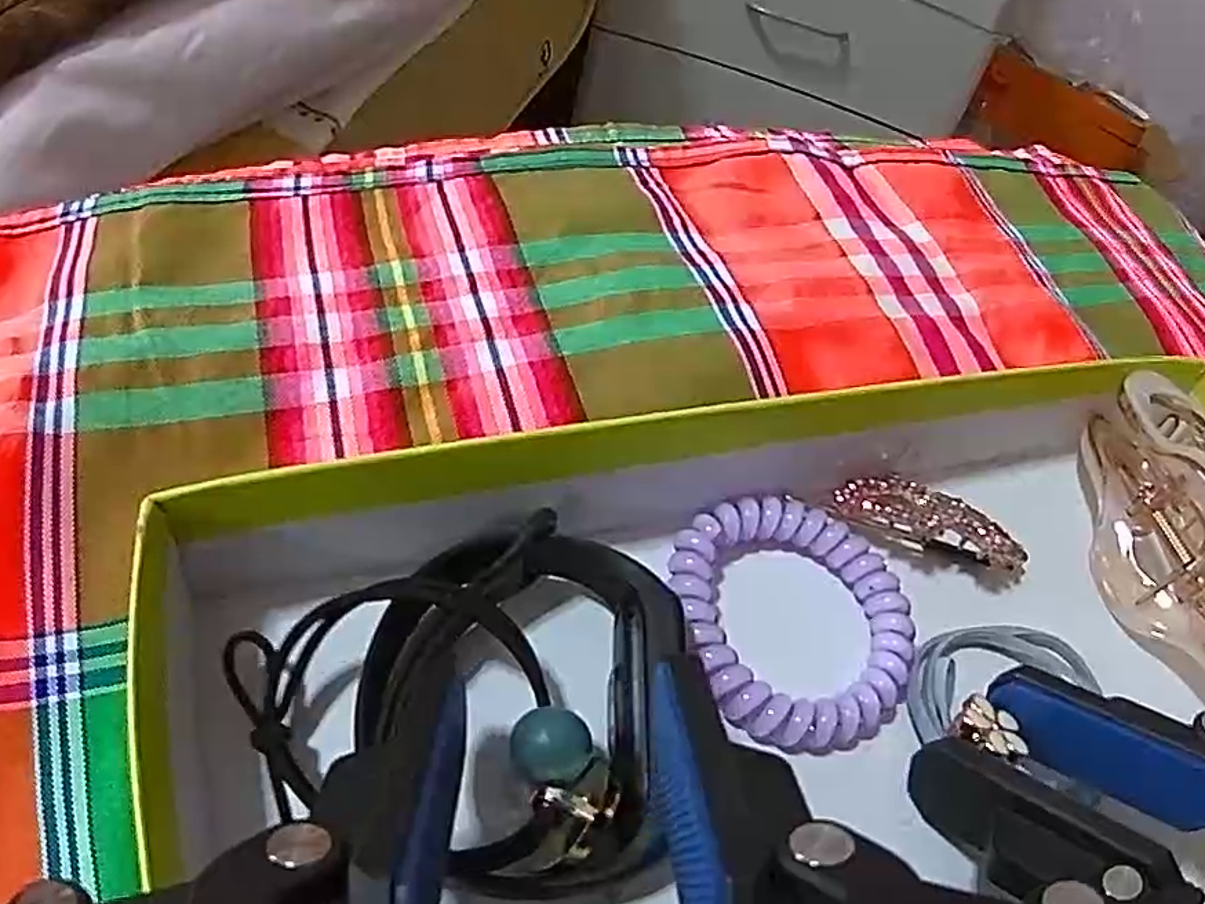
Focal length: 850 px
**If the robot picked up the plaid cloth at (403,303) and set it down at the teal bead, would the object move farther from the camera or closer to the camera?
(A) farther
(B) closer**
(B) closer

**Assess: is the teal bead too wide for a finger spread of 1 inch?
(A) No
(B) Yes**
(A) No

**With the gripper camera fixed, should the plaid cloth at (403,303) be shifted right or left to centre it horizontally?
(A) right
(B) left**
(A) right

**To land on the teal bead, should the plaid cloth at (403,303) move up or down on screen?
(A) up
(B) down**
(B) down

